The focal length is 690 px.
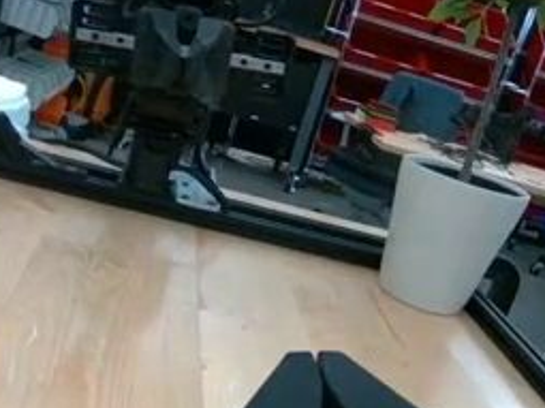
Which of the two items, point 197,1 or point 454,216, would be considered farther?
point 454,216

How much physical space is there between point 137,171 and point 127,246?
0.126 metres

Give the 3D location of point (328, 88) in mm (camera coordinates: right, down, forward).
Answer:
(348, -724, 4485)

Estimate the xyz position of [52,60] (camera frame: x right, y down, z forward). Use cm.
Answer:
(-100.6, -64.8, 316.3)

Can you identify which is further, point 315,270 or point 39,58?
point 39,58

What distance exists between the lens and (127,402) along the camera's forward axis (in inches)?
15.70

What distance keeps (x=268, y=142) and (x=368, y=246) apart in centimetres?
390.9

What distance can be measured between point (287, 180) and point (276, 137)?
315 mm

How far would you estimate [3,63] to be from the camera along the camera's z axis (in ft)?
8.979

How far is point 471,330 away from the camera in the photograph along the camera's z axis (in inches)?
27.13

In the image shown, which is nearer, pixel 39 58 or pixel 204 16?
pixel 204 16

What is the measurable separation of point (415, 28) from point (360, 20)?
34.7 centimetres

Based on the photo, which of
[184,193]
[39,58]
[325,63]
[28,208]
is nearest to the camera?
[28,208]

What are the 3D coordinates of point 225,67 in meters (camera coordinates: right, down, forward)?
(-0.038, -0.108, 0.559)

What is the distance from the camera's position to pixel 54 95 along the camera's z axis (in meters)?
3.067

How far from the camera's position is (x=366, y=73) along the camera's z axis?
4445 millimetres

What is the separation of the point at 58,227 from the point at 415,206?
344mm

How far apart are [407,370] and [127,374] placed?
240mm

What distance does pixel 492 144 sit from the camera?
3158 millimetres

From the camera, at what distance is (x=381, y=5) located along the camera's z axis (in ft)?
14.507

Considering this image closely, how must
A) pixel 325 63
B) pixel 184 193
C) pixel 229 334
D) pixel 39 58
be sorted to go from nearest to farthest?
pixel 229 334 < pixel 184 193 < pixel 39 58 < pixel 325 63

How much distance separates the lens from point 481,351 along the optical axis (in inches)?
25.27

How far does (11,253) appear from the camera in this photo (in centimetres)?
54.4
